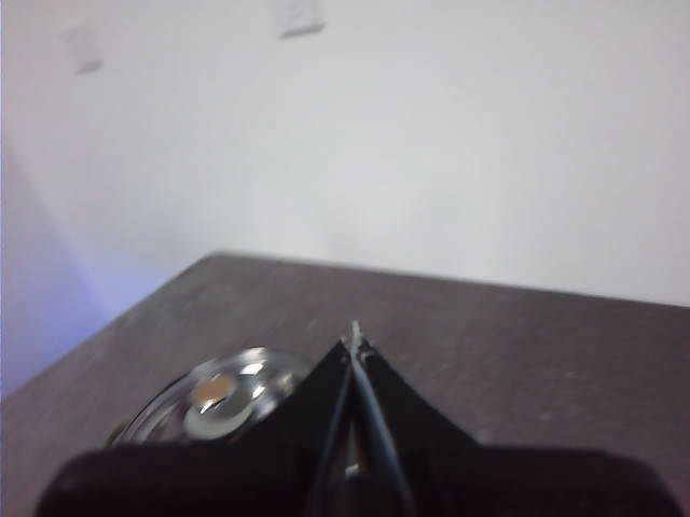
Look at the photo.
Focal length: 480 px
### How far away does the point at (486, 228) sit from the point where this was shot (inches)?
Somewhere near 32.8 in.

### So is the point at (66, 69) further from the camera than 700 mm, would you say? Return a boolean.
true

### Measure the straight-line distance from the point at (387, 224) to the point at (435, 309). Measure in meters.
The distance is about 0.192 m.

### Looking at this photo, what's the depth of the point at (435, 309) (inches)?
I'd say 33.0 in.

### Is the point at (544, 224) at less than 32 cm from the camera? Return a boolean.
false

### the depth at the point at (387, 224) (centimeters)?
It's 92.6 cm away.

